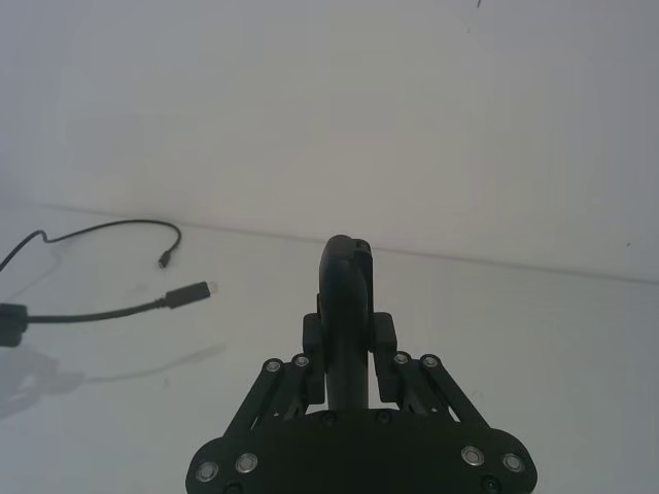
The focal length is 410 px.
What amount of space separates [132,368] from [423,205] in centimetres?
45.5

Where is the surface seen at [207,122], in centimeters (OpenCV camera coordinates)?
(-19.6, -19.6, 63.6)

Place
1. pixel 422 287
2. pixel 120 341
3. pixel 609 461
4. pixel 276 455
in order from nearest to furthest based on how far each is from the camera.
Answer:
pixel 276 455 < pixel 609 461 < pixel 120 341 < pixel 422 287

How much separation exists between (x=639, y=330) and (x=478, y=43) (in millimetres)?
426

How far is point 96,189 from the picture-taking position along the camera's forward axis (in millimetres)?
749

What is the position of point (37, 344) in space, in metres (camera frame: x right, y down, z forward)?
(-0.334, 0.111, 0.455)

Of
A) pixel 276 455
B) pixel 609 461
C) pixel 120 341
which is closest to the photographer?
pixel 276 455

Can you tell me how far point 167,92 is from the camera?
2.053 ft

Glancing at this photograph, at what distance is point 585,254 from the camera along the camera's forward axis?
61.9 cm

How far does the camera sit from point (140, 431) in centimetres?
37.4

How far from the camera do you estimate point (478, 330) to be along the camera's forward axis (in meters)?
0.51

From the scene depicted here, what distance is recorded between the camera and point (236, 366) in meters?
0.44

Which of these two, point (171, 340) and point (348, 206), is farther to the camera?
point (348, 206)

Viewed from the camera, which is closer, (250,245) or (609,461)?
(609,461)

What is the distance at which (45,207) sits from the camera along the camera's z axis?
74.0 centimetres

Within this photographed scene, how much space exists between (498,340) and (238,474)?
1.523 feet

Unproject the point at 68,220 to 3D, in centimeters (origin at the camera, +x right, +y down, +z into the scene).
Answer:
(-46.1, -4.6, 70.3)

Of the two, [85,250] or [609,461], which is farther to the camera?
[85,250]

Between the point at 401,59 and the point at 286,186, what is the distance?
0.26 meters

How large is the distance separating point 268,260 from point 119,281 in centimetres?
20.9

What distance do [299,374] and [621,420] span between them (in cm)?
42.6

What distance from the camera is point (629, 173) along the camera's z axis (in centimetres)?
55.1

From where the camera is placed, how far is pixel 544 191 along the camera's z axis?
23.06 inches
